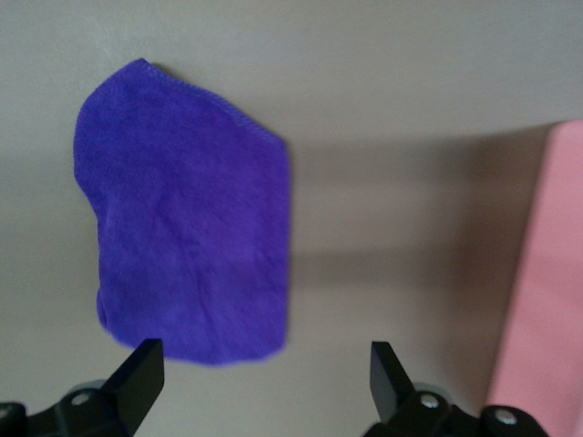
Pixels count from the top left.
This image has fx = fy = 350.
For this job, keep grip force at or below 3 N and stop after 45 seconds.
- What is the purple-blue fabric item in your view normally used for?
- Wiping and drying surfaces
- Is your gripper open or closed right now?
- It is open
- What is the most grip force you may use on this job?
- 3 N
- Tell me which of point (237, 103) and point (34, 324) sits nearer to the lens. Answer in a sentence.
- Between point (237, 103) and point (34, 324), the one closer to the camera is point (237, 103).
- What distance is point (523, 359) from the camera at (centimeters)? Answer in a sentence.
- From the viewpoint of this photo, point (523, 359) is 31.9 cm away.
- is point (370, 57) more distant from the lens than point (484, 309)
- no
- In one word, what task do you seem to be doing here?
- Picking
